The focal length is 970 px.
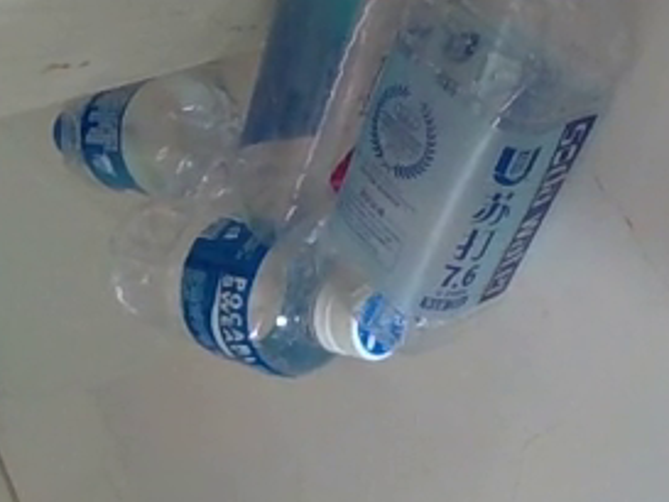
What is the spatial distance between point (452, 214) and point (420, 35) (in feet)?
0.17

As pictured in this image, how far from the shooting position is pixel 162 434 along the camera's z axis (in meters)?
0.59

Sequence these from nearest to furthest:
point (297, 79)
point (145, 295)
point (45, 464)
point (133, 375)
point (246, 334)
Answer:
point (297, 79)
point (246, 334)
point (145, 295)
point (133, 375)
point (45, 464)

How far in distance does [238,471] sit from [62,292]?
7.70 inches

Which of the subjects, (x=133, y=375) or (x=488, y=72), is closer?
(x=488, y=72)

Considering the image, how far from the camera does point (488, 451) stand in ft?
1.25

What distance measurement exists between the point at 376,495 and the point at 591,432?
133 mm

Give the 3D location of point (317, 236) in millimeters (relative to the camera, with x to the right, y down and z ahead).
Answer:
(-6, -6, 353)

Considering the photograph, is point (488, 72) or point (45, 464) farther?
point (45, 464)

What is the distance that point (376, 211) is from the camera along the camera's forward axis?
30.6cm

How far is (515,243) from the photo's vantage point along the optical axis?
303 millimetres

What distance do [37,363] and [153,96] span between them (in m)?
0.38

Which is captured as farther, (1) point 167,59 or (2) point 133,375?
(2) point 133,375

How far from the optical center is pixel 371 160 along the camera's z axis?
0.994 ft

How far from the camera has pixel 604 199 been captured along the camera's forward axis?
310mm

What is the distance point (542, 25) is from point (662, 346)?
11.5 centimetres

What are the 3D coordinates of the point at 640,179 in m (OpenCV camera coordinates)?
(0.094, -0.022, 0.297)

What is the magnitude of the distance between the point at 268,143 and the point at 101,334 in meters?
0.30

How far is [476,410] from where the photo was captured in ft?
1.25

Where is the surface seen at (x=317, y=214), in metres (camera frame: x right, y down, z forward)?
(-0.006, -0.014, 0.345)

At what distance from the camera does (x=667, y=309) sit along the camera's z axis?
305 millimetres

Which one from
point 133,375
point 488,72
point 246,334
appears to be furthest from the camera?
point 133,375

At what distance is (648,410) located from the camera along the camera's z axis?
0.32 meters
